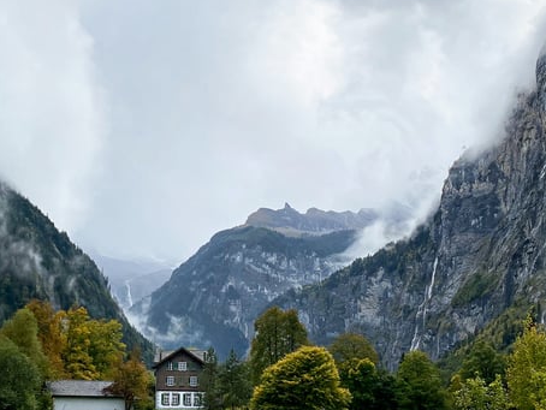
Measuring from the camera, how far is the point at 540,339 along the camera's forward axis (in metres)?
46.3

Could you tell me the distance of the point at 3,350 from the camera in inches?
2543

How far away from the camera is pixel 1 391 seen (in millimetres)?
62943

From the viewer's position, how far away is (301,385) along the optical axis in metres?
74.8
